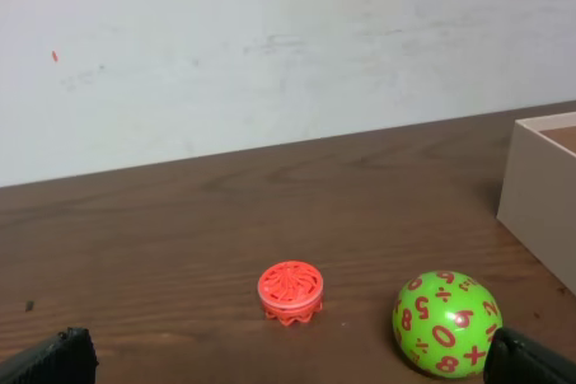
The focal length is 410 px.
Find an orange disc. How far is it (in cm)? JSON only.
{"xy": [289, 285], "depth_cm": 32.1}
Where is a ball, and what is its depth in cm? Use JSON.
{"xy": [448, 319], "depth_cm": 23.4}
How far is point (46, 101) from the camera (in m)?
0.539
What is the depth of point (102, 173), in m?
0.592
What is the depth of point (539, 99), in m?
0.625
